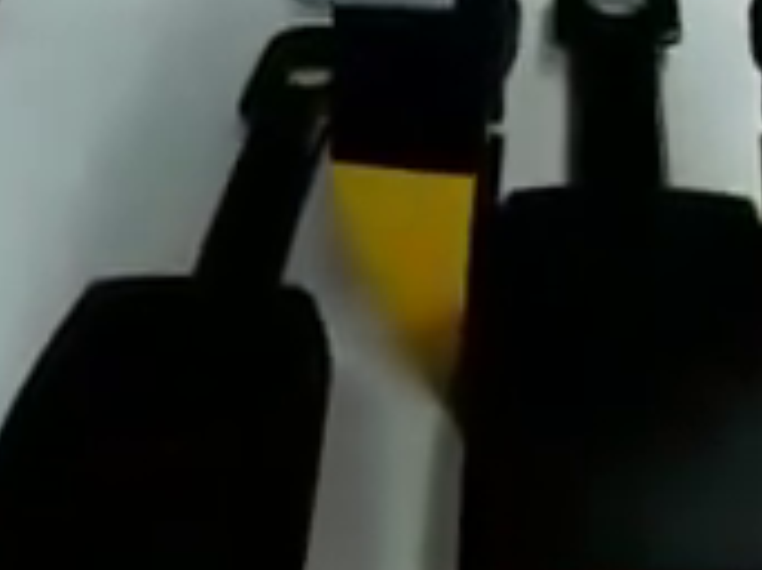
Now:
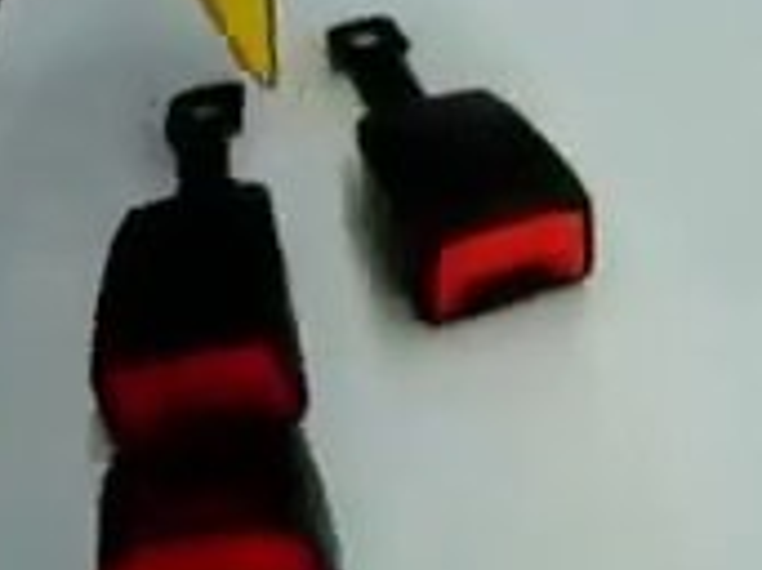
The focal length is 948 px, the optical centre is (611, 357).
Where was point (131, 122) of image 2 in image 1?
[209, 69]
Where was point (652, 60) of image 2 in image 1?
out of view
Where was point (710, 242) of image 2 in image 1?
out of view
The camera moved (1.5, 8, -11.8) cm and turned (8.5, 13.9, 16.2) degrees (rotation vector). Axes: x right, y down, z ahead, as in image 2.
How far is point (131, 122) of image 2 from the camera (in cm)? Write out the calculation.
In image 1: (209, 69)
Lens distortion: too large to triangulate
Depth by eye ≈ 30.0 cm
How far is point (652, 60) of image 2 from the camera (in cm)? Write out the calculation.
In image 1: out of view, so can't triangulate
Depth by eye ≈ 34.2 cm
